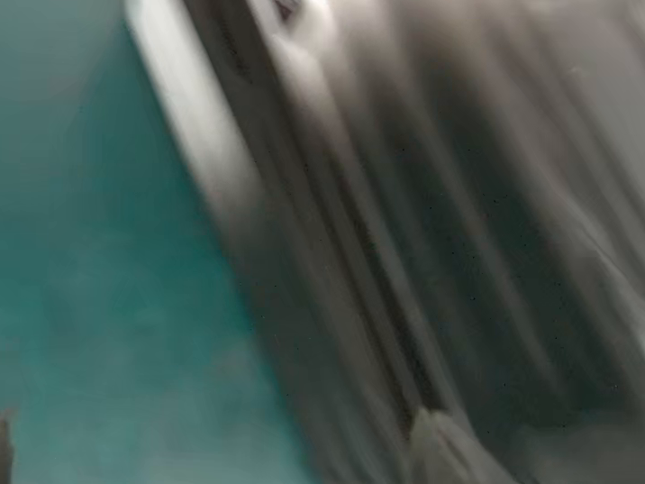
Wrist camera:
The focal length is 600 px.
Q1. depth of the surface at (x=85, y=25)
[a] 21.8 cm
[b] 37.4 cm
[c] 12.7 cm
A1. [b] 37.4 cm

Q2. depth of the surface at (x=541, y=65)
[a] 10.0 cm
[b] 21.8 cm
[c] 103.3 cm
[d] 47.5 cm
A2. [b] 21.8 cm

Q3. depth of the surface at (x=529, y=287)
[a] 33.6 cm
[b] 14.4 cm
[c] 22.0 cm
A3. [c] 22.0 cm

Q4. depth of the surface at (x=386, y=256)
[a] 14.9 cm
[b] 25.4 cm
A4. [b] 25.4 cm

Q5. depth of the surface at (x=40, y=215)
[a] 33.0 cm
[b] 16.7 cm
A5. [a] 33.0 cm

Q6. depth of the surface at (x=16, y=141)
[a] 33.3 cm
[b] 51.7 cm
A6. [a] 33.3 cm

